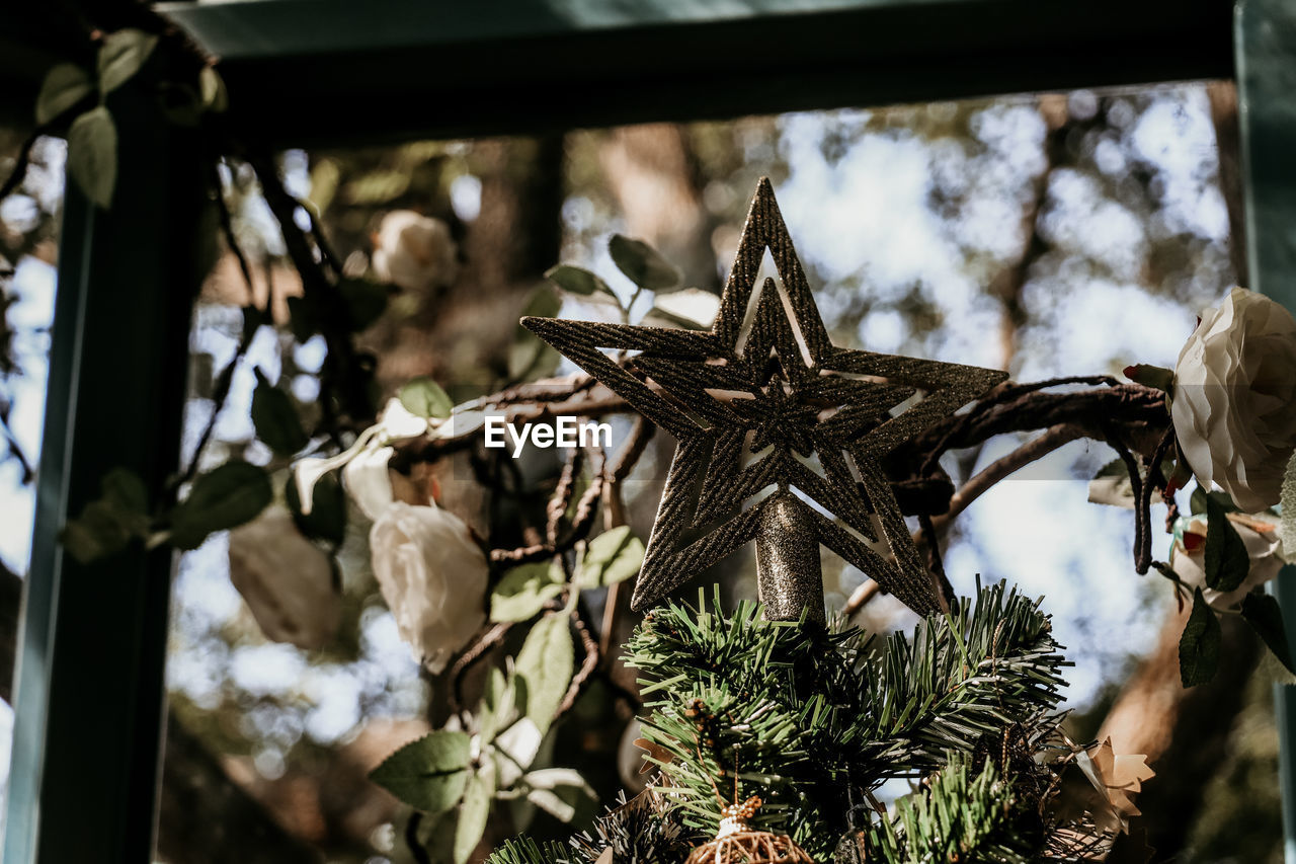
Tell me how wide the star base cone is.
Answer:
Probably around 2.4 cm.
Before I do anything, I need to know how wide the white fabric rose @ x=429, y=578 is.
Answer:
I'd say 5.5 cm.
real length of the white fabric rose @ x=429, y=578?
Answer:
Looks like 8.1 cm.
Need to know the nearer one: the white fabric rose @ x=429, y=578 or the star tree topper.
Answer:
Should be the star tree topper.
